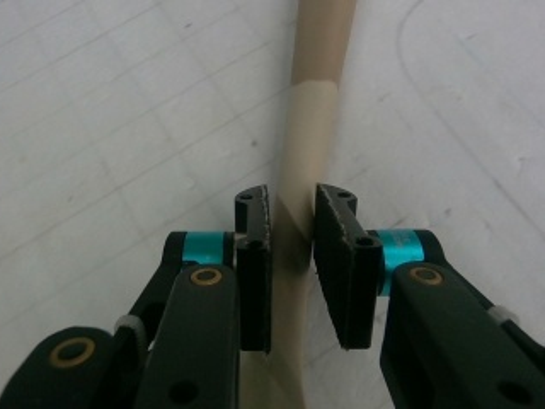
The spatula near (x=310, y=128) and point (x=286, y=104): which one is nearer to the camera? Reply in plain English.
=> When the spatula near (x=310, y=128) and point (x=286, y=104) are compared by distance to the camera, the closer is the spatula near (x=310, y=128).
